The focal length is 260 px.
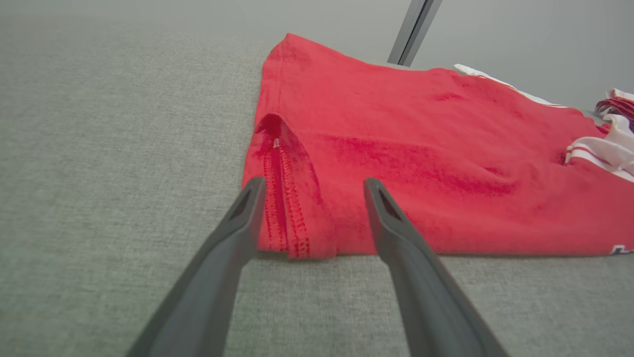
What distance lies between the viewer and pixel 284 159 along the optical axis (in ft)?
0.504

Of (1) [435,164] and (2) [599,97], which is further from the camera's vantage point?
(2) [599,97]

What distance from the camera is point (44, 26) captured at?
250mm

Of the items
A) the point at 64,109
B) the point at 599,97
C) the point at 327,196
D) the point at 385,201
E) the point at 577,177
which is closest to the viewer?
the point at 385,201

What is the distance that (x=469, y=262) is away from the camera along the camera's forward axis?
14.6cm

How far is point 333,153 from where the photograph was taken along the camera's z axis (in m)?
0.166

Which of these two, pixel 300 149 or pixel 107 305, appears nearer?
pixel 107 305

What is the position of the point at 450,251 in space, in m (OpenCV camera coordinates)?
(0.076, 0.041, 0.146)

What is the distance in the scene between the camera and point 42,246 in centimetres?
10.9

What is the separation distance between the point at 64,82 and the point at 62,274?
0.520 feet

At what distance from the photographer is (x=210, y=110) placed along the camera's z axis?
0.614 feet

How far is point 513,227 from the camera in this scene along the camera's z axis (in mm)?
156

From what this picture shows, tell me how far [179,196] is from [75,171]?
5.8cm

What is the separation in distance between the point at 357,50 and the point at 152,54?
49.7cm

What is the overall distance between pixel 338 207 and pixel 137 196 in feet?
0.334

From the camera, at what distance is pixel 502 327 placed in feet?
0.417

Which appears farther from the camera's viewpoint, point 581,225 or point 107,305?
point 581,225

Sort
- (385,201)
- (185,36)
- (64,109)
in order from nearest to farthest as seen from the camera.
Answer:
(385,201), (64,109), (185,36)

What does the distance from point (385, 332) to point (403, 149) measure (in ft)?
0.365

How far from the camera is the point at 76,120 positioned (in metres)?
0.160

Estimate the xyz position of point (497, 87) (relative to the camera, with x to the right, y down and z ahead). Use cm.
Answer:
(21.6, -10.9, 29.4)

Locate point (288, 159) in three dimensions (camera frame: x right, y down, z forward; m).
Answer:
(-0.017, -0.012, 0.154)

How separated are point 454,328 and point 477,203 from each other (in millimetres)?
136
